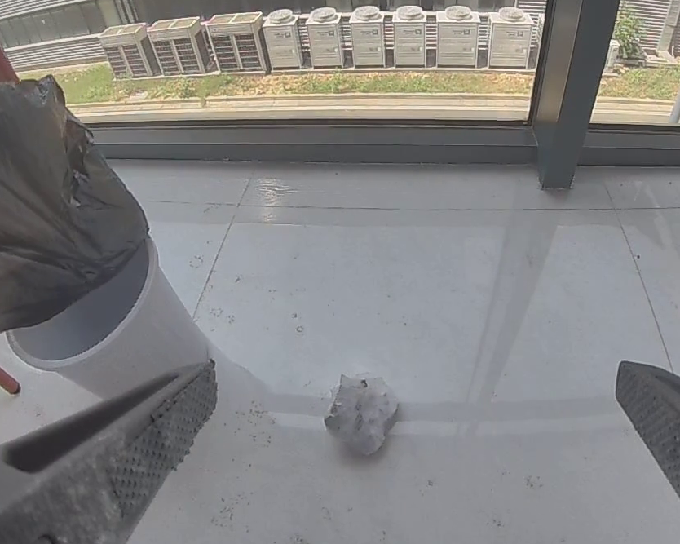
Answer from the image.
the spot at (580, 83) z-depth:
44.4 centimetres.
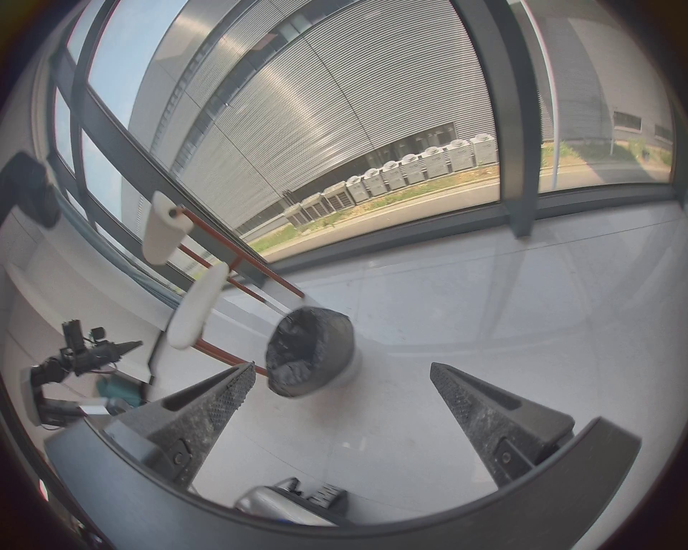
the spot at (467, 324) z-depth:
48.3 centimetres.
